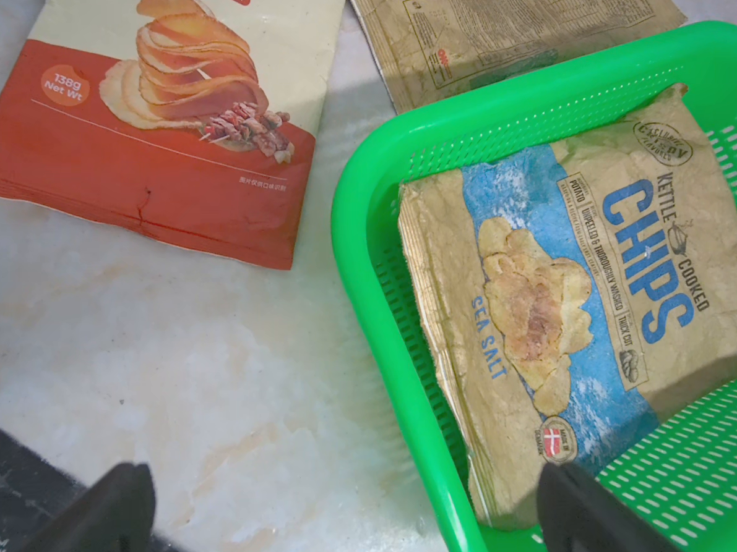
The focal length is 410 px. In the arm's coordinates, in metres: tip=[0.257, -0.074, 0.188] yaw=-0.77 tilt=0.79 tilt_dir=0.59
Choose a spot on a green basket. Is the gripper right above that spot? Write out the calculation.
Green basket: at (729, 478)
Where the gripper would land: (273, 410)
Error right in the image ≈ 0.255 m
Error up in the image ≈ -0.034 m
Image right, in the arm's axes = (cos(yaw), sin(yaw)) = (cos(-0.77), sin(-0.77)) = (0.718, -0.696)
Image up, in the arm's axes = (-sin(yaw), cos(yaw)) = (0.696, 0.718)
Move = error right × image right + error up × image up = 0.255 × (0.718, -0.696) + (-0.034) × (0.696, 0.718) = (0.159, -0.202) m
Target = tip + move = (0.257, -0.074) + (0.159, -0.202) = (0.416, -0.276) m
Distance to move = √(0.159² + (-0.202)²) = 0.257 m
Lined up (within 0.02 m)? 0.257 ≥ 0.02, so no
